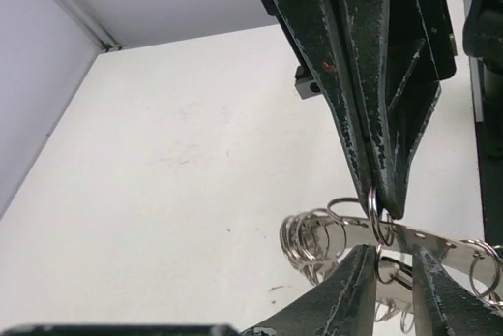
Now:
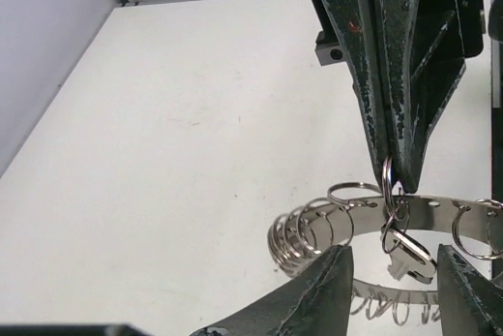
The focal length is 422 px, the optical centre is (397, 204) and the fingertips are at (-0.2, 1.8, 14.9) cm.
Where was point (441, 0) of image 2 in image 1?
[411, 29]
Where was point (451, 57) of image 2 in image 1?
[426, 81]
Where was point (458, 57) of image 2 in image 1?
[433, 81]
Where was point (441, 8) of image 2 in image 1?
[412, 37]
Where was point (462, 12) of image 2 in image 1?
[432, 38]
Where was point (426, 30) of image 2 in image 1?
[398, 60]
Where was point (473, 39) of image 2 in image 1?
[445, 62]
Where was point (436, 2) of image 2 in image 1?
[406, 32]
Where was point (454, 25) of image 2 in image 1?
[425, 52]
